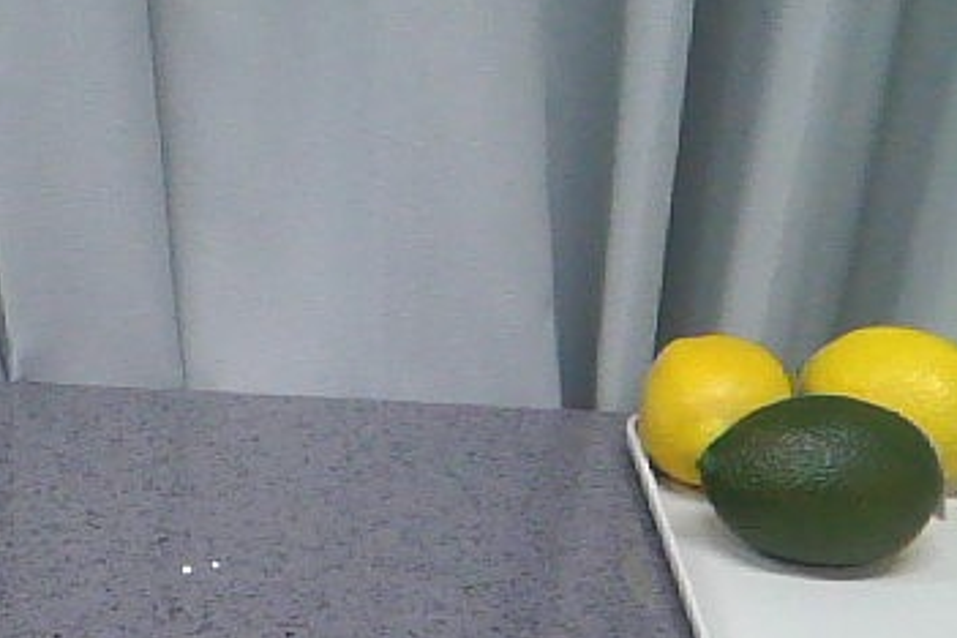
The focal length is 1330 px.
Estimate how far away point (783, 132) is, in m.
0.629
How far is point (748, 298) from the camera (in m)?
0.664
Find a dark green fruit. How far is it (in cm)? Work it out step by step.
Position in the image: (827, 481)
Endpoints: (820, 396), (820, 565)
Span in the image = 565 - 396 = 169 px
Real span: about 6.4 cm
Depth = focal length * real span / span in the image = 1330 * 6.4 / 169 = 50.4 cm
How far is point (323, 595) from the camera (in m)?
0.502
